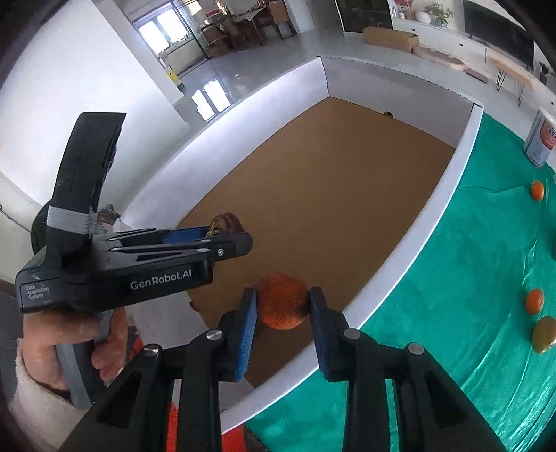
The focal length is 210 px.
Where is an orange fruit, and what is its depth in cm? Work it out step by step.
Location: (283, 300)
Endpoints: (281, 273), (285, 330)
Size in pixels = √((285 − 281)² + (330 − 273)²) = 57 px
True size ≈ 3.4 cm
Depth = focal length × true size / size in pixels = 210 × 3.4 / 57 = 12.5 cm
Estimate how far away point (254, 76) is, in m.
1.890
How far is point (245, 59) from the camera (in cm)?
238.7
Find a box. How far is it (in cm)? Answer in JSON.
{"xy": [448, 194], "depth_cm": 12.3}
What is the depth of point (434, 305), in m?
0.176
